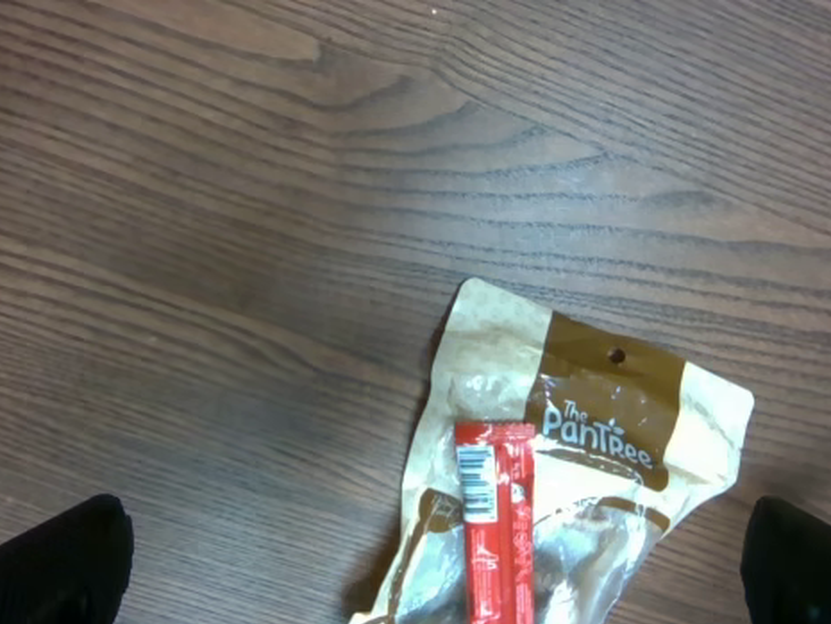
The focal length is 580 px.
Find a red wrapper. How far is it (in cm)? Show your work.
Pixel: (492, 444)
Edge pixels: (465, 532), (531, 532)
Span in pixels = 531 - 465 = 66 px
Actual span ≈ 2.8 cm
Distance from the camera = focal length · actual span / span in pixels = 580 · 2.8 / 66 = 24.6 cm
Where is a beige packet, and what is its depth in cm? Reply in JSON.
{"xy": [638, 419], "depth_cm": 25.8}
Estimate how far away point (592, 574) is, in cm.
26.4
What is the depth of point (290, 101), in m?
0.247
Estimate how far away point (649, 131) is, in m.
0.258
